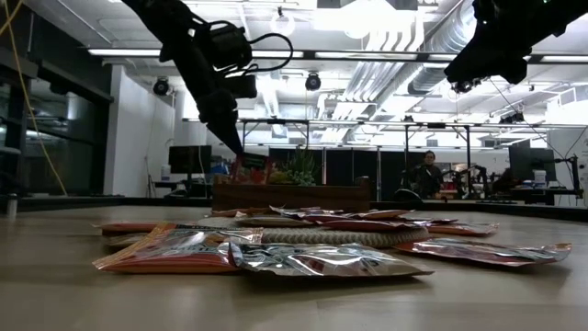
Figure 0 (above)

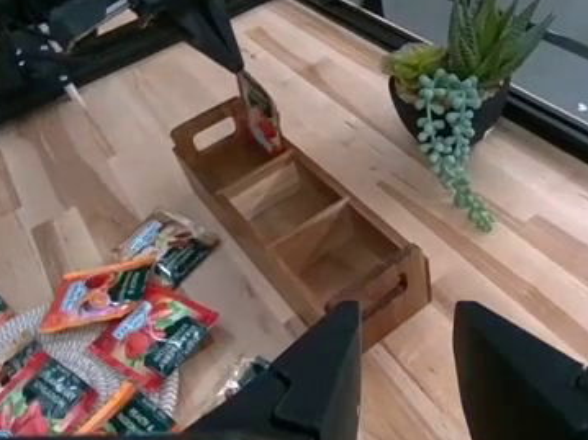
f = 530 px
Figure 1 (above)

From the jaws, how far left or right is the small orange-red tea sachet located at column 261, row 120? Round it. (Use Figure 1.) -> 0.10 m to the left
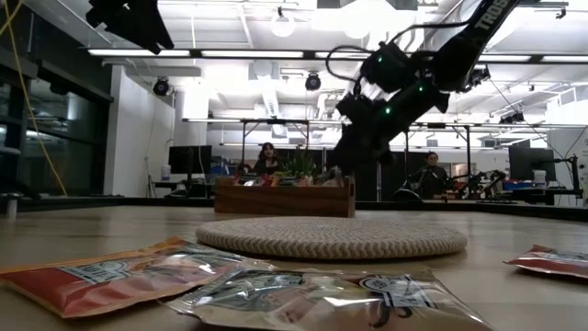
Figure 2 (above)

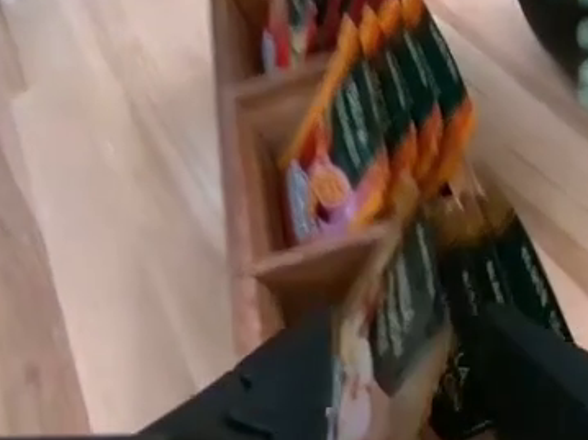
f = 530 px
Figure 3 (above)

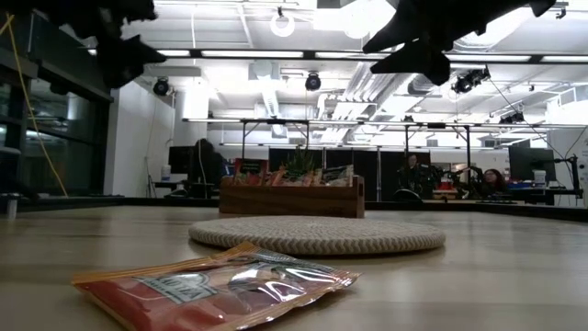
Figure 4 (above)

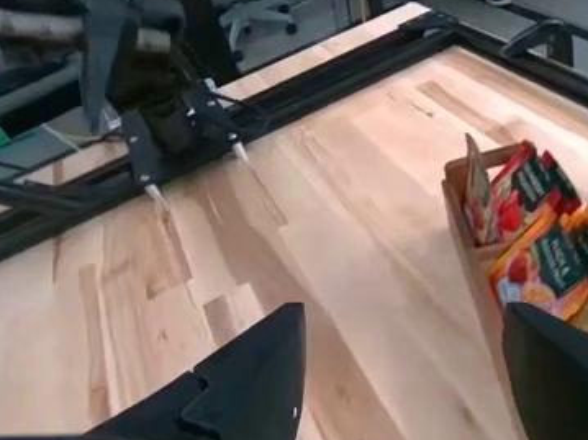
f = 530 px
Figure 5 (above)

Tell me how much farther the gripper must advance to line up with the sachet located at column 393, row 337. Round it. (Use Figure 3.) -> 0.01 m
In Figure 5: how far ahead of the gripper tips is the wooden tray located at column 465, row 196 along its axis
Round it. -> 0.29 m
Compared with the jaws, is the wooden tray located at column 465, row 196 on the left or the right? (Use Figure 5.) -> right
